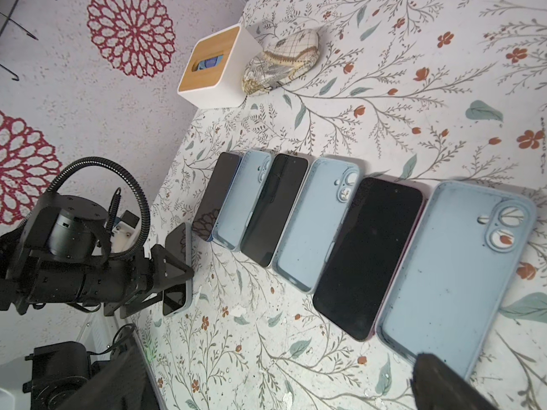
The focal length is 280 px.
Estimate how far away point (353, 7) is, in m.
0.412
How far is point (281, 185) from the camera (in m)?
0.388
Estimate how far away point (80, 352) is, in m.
0.425
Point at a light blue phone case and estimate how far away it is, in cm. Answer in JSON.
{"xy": [253, 171], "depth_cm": 44.8}
